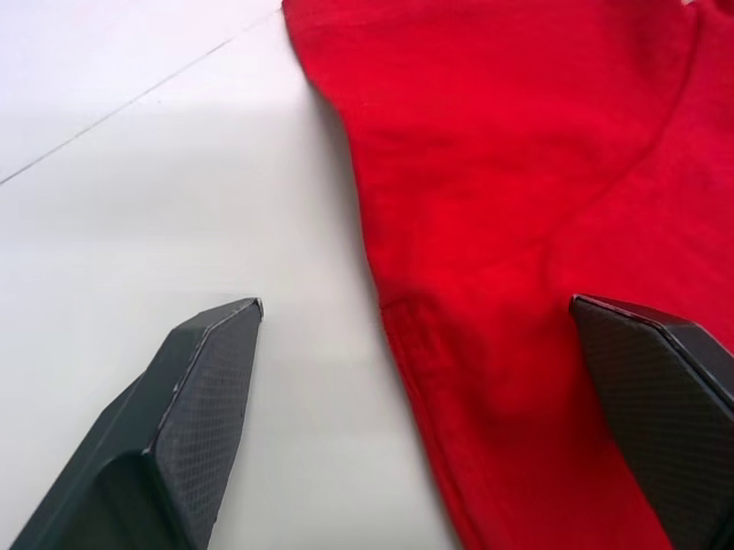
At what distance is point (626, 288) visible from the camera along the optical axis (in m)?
0.100

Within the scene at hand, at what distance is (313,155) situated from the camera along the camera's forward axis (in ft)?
0.397

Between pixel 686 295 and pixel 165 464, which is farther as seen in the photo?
pixel 686 295

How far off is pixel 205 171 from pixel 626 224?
0.366 feet

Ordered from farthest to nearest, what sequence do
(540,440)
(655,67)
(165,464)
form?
(655,67) → (540,440) → (165,464)

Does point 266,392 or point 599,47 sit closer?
point 266,392

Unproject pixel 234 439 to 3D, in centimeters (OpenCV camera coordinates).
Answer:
(-2.3, 2.8, 7.7)

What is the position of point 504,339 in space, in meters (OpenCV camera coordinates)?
(0.029, 0.014, 0.096)

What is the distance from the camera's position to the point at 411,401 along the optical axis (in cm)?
9.3

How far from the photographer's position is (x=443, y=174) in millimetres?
116

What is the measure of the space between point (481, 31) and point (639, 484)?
13.1cm

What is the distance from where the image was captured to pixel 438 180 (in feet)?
0.377

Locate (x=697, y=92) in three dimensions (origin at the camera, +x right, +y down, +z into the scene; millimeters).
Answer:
(97, -54, 131)

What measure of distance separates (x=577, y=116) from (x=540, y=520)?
104 millimetres

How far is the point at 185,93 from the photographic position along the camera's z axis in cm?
13.7

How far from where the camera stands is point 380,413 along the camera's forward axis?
9.3 cm

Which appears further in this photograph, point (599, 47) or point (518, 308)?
point (599, 47)

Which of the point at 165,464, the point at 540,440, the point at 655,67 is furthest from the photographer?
the point at 655,67

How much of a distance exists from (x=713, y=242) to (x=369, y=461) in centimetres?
10.3

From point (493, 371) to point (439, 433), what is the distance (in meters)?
0.017

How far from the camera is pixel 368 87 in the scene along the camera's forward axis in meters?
0.131

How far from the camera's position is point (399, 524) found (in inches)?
3.33

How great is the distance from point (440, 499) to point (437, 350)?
0.094 feet
